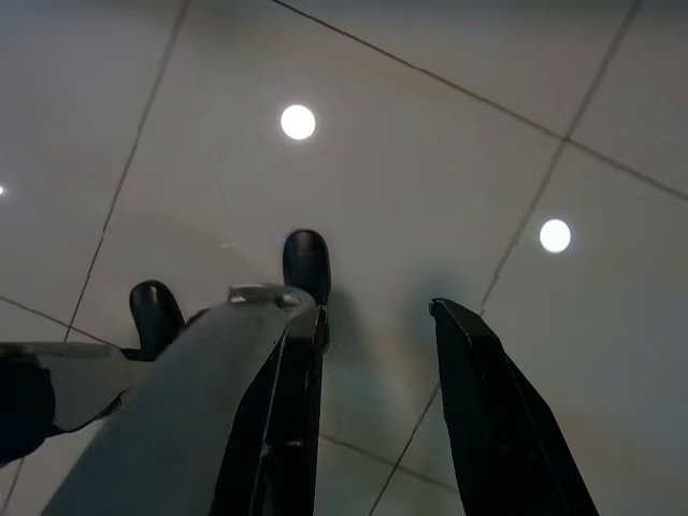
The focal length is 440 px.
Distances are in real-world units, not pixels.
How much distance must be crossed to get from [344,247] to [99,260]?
1.264 feet

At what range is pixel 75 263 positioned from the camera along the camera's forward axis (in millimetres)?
673

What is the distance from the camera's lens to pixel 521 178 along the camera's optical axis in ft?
2.12

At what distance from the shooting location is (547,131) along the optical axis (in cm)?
64.2

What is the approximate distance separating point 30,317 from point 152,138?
0.35 m

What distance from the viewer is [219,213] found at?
0.67 meters

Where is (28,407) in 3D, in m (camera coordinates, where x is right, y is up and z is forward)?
(-0.259, -0.131, 0.353)

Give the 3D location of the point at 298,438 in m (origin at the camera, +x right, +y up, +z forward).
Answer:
(-0.007, -0.030, 0.069)

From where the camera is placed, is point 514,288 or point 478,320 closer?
point 478,320

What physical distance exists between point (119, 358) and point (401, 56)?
0.55 meters

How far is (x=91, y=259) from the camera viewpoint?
2.214 feet

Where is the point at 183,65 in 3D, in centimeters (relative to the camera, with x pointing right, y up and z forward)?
(-24.2, 27.9, 65.2)

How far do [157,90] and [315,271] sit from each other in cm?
36.4

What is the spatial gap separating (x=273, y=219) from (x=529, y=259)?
0.40 m

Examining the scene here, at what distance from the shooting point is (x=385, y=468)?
684 mm

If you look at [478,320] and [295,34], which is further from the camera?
[295,34]

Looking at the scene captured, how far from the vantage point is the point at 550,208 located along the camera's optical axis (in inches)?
25.58

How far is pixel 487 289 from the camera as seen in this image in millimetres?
658

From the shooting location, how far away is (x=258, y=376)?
84mm

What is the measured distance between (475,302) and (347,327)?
200mm

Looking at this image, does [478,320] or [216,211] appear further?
[216,211]
